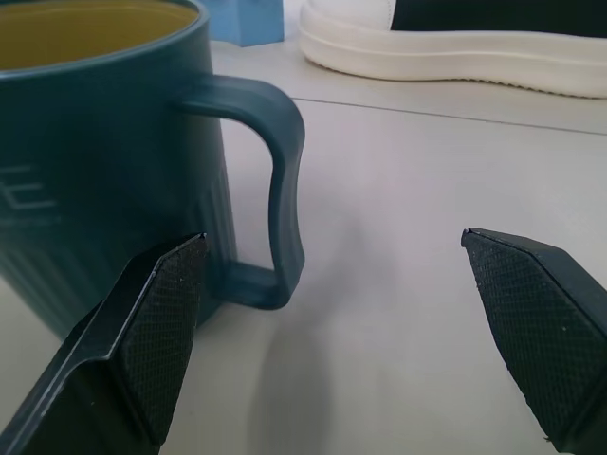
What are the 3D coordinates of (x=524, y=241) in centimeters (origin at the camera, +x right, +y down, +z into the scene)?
(4.9, 0.3, 8.1)

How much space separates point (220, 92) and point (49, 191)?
0.135 ft

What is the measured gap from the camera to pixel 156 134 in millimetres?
80

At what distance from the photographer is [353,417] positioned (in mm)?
113

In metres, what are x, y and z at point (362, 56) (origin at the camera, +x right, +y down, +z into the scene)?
(0.052, -0.139, 0.303)

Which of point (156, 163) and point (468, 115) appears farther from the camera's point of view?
point (468, 115)

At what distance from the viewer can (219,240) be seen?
11.8 centimetres

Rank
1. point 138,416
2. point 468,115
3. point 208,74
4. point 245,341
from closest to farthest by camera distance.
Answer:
point 138,416
point 208,74
point 245,341
point 468,115

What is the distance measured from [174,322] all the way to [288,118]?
53 mm

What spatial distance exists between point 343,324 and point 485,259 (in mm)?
59

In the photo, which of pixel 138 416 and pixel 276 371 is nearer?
pixel 138 416

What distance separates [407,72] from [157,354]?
11.80 inches

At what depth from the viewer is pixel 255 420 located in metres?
0.112

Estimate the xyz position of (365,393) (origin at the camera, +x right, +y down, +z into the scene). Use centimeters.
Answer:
(2.1, 5.3, 11.8)

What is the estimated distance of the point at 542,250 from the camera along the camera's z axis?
0.244ft

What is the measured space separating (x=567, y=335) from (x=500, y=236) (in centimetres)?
3.0

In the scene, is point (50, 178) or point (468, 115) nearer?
point (50, 178)

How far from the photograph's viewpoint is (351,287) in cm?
14.5

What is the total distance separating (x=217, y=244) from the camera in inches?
4.60

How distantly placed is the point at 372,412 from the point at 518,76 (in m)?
0.285

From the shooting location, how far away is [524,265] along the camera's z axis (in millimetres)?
74

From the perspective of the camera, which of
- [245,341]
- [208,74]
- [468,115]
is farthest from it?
[468,115]

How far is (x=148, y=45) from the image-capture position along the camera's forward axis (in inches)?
2.91
